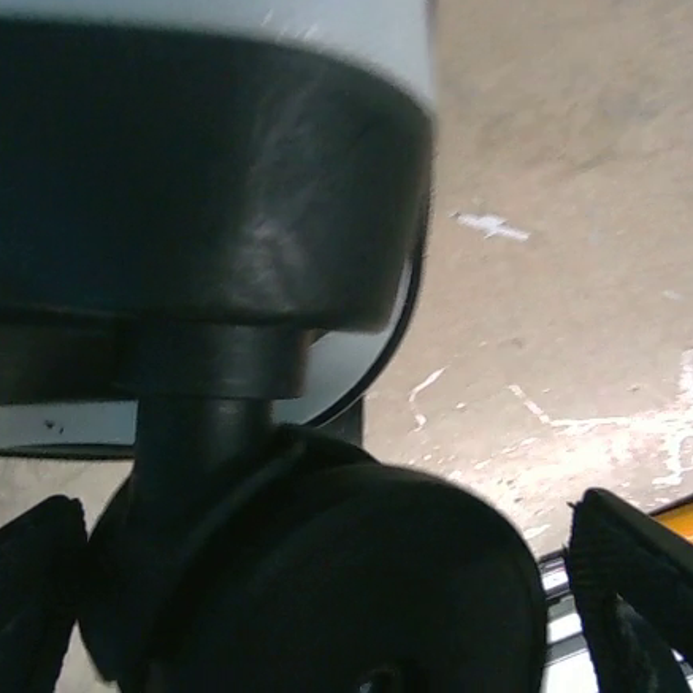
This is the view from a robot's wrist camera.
which direction should the robot hand go, and how much, to face the black wheel housing @ (113, 202) straight on
A) left 0.021m; down 0.055m
B) right 0.021m; down 0.055m
C) left 0.021m; up 0.055m
D) right 0.021m; up 0.055m
C)
Checking: how far is the black wheel housing @ (113, 202) from my camera right now?
A) 0.039m
B) 0.061m
B)
